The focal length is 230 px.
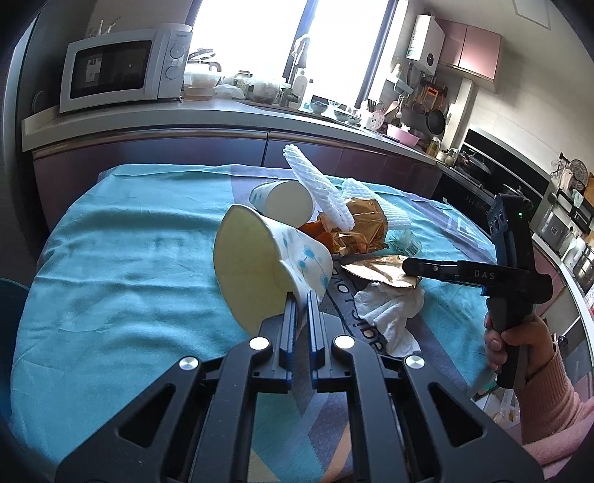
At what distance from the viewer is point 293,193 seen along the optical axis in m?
0.22

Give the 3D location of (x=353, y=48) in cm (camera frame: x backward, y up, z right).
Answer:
(-119.9, 139.8, 39.1)

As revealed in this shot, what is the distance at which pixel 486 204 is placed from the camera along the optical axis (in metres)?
1.14

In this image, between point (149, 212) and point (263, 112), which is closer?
point (149, 212)

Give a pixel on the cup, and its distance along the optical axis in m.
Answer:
(267, 264), 0.118 m

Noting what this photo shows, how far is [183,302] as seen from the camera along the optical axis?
0.489 feet

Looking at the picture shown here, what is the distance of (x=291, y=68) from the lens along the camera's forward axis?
3.128 feet

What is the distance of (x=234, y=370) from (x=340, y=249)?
18.3 cm

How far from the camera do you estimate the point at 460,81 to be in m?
1.33

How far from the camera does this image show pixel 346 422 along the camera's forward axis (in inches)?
4.22

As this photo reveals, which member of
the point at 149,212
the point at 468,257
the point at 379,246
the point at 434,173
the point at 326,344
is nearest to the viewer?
the point at 326,344

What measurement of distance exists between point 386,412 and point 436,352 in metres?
0.18

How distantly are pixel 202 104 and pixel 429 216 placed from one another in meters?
0.70

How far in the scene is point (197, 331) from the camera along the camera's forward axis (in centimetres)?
13.4

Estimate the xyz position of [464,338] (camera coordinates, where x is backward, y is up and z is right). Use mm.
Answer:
(-189, -110, 184)

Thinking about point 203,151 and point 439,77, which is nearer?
point 203,151

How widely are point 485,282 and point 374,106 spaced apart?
1.71 m

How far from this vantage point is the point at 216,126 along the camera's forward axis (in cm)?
52.8
